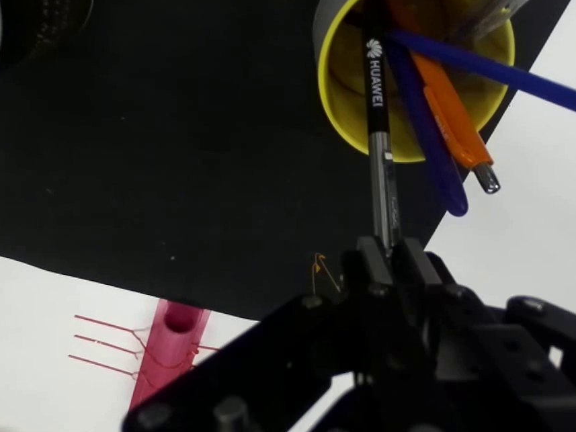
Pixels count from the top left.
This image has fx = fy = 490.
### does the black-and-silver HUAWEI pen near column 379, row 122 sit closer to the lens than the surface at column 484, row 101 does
yep

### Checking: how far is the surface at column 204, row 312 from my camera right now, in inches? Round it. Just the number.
17

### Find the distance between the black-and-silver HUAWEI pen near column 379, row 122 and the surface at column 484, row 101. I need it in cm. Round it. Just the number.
7

